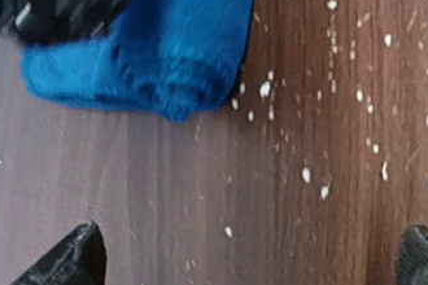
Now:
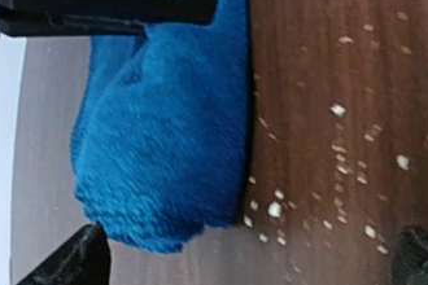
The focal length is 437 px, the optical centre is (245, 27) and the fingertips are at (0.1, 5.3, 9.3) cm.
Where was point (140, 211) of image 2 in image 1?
[186, 57]
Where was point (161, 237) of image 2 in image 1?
[186, 94]
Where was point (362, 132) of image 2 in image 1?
[354, 20]
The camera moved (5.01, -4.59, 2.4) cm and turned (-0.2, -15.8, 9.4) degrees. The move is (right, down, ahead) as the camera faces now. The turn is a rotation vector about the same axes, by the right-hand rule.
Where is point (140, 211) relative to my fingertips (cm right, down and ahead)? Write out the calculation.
Same point in image 1: (186, 57)
Lens distortion: noticeable, but triangulation still works here
With the camera's turn undone = (186, 57) rotated by (0.2, 15.8, -9.4) degrees = (312, 55)
Shift in x = 312 − 140 = 172 px
Pixels from centre = 312 − 245 = 67 px
Depth = (focal length × move right − pixels from centre × move ahead) ÷ shift = (437 × 5.01 − 67 × 2.4) ÷ 172 = (2189.37 − 160.8) ÷ 172 = 2028.57 ÷ 172 = 11.8 cm
Right of the camera ≈ -3.1 cm
Down from the camera ≈ 5.4 cm
From the fingertips = (right, down, depth) − fingertips = (-3.1, 5.4, 11.8) − (0.1, 5.3, 9.3) = (-3.2, 0.1, 2.5) cm
Would closing now pinch that exact spot? no
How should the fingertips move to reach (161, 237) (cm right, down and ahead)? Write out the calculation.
Same point in image 1: (186, 94)
Lens distortion: noticeable, but triangulation still works here
With the camera's turn undone = (186, 94) rotated by (0.2, 15.8, -9.4) degrees = (318, 92)
Shift in x = 318 − 161 = 157 px
Pixels from centre = 318 − 245 = 73 px
Depth = (focal length × move right − pixels from centre × move ahead) ÷ shift = (437 × 5.01 − 73 × 2.4) ÷ 157 = (2189.37 − 175.2) ÷ 157 = 2014.17 ÷ 157 = 12.8 cm
Right of the camera ≈ -2.7 cm
Down from the camera ≈ 6.7 cm
From the fingertips = (right, down, depth) − fingertips = (-2.7, 6.7, 12.8) − (0.1, 5.3, 9.3) = (-2.8, 1.4, 3.5) cm
Would closing now pinch that exact spot? no
